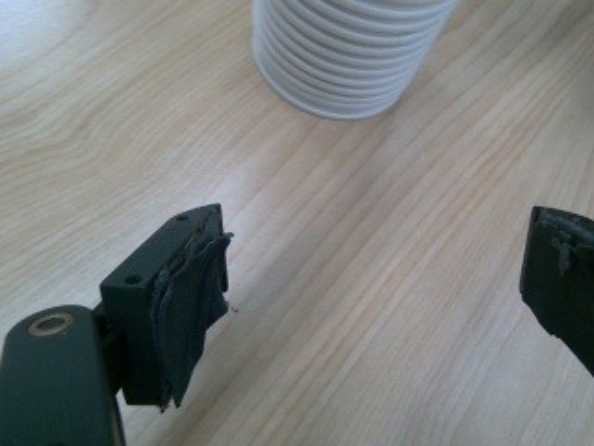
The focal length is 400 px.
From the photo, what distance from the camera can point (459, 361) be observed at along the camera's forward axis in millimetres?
140

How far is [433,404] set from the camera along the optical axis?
13.4cm

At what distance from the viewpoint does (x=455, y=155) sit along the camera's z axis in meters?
0.173

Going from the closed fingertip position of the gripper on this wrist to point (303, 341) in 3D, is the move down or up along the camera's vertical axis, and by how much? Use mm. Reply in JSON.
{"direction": "down", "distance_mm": 32}

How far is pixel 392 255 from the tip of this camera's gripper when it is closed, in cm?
4.3

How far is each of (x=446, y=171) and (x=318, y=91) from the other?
0.211 feet

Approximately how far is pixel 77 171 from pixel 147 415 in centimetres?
8.3

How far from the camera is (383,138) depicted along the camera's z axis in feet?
0.556

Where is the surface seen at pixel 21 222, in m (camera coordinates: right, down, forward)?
(-0.087, 0.000, 0.136)

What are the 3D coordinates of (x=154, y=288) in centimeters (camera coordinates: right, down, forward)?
(-2.3, 1.1, 6.9)

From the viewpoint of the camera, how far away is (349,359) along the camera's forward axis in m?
0.135

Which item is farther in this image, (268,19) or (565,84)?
(565,84)

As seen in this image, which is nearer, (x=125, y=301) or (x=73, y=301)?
(x=125, y=301)

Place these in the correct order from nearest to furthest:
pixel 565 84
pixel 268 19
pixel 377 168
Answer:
pixel 268 19 < pixel 377 168 < pixel 565 84

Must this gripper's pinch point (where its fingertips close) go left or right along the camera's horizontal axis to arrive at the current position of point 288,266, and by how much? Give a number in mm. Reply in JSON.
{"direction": "left", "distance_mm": 23}

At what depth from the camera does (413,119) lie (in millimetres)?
176

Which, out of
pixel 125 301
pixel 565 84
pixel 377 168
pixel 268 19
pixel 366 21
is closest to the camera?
pixel 125 301

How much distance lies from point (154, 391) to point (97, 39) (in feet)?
0.482

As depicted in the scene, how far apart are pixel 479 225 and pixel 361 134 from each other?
63 mm

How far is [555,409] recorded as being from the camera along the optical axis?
0.457ft

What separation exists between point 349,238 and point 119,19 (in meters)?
0.129

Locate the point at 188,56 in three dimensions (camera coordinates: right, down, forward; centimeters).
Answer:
(-4.4, -6.8, 16.9)

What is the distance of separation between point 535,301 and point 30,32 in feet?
0.637

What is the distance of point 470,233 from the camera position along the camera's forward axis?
16.0 cm

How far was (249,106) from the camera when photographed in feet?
0.540

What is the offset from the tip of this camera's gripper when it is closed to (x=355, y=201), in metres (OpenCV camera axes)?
(0.003, -0.016, 0.045)
